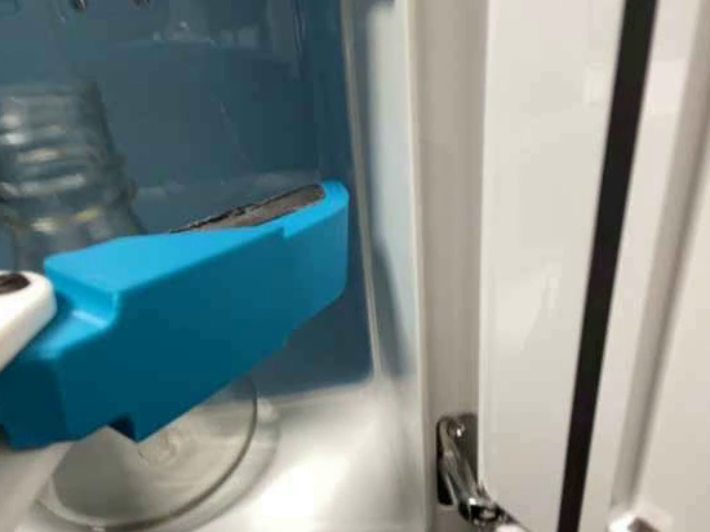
Of the door hinge @ <466, 487> and the surface at <604, 249>, nearest the camera position is the surface at <604, 249>.
Between the surface at <678, 444> and the surface at <176, 471>, the more distant from the lens is the surface at <176, 471>.
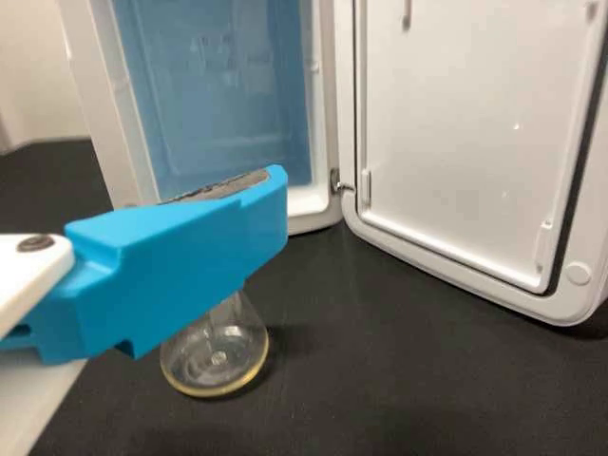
Of the surface at <369, 420> and the surface at <332, 125>, nearest the camera position is the surface at <369, 420>.
